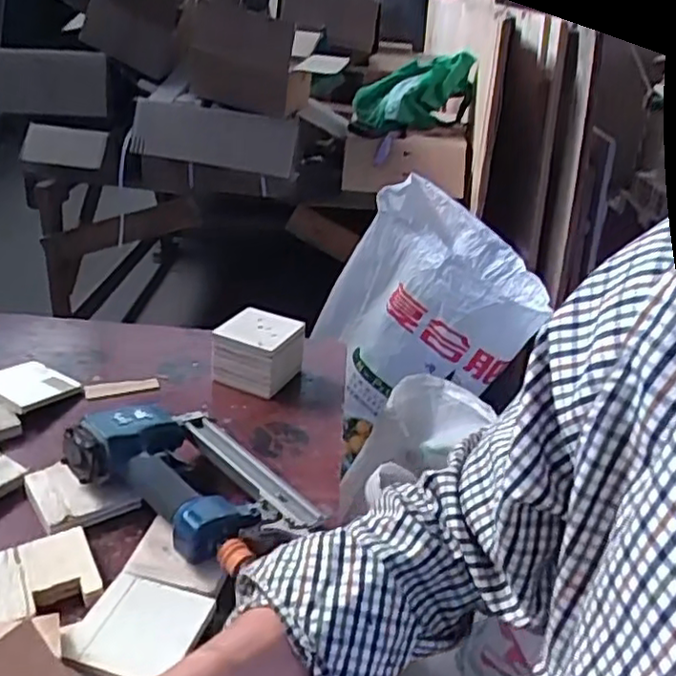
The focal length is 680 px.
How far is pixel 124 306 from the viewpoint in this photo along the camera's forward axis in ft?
9.137

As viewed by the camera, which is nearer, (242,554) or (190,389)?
(242,554)

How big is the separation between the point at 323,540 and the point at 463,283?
87.2 centimetres

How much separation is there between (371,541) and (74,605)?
322 millimetres

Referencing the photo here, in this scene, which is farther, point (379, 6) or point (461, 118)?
point (379, 6)

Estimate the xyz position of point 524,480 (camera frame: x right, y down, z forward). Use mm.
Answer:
(91, 70, 332)

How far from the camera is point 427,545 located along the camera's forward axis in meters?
0.396

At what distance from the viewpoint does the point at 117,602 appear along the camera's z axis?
0.562 m

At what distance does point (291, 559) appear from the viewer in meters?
0.392

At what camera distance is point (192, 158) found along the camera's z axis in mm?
1558

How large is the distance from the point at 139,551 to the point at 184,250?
233.8 centimetres

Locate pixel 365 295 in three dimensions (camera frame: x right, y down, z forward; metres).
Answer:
(0.056, -0.088, 1.396)

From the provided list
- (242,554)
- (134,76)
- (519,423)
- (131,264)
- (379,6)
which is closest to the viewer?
(519,423)

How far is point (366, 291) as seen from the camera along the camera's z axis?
1.393m

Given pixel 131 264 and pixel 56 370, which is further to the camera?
pixel 131 264

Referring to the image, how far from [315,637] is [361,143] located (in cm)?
140.3

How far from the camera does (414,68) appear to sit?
1742 millimetres

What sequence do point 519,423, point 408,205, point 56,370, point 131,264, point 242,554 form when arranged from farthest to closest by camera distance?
1. point 131,264
2. point 408,205
3. point 56,370
4. point 242,554
5. point 519,423

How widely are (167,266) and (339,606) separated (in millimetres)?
2589

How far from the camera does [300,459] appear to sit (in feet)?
2.543

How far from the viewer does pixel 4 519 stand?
2.139ft

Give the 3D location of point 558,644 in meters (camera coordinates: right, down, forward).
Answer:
(0.110, 0.154, 0.339)

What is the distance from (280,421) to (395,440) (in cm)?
21.2
